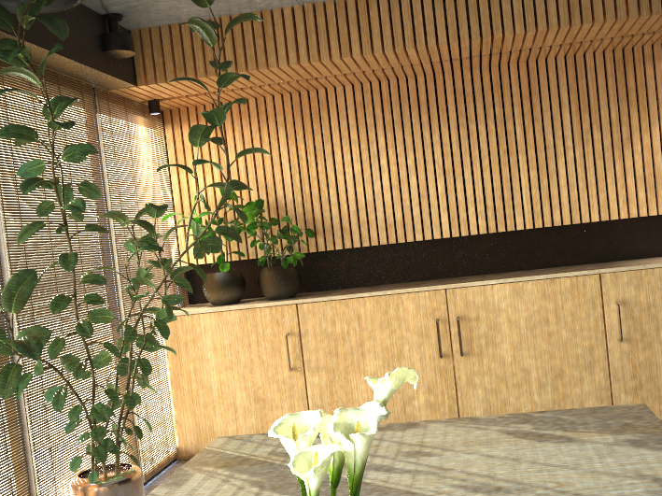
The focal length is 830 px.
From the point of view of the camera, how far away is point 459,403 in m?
6.65

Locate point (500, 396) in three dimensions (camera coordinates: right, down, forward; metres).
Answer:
(1.36, 1.20, 6.59)

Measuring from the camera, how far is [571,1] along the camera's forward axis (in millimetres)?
5909

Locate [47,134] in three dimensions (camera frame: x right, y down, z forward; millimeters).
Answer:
(-1855, -737, 5550)

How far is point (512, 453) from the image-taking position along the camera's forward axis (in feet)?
9.24

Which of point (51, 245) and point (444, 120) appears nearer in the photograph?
point (51, 245)

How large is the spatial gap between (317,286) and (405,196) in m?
1.18

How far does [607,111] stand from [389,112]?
1.86 meters

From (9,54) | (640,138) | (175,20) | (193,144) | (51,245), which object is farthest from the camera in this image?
(640,138)

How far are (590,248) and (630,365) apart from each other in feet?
4.02

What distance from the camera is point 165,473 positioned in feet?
22.1

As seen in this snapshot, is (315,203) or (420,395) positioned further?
(315,203)

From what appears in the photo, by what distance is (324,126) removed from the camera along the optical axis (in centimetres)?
739

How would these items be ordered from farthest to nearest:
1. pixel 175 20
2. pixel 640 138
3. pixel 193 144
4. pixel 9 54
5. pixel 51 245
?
pixel 640 138
pixel 175 20
pixel 51 245
pixel 193 144
pixel 9 54

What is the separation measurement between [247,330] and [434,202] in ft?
6.43

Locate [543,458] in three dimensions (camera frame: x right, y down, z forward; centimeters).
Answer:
(71, 70, 272)

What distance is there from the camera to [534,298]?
6527 mm

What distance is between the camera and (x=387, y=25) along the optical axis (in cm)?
614

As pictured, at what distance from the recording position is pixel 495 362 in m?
6.59

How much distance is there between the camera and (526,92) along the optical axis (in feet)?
23.2

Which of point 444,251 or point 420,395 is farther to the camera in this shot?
point 444,251

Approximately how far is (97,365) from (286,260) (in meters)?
2.38

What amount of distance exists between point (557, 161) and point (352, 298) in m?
2.13
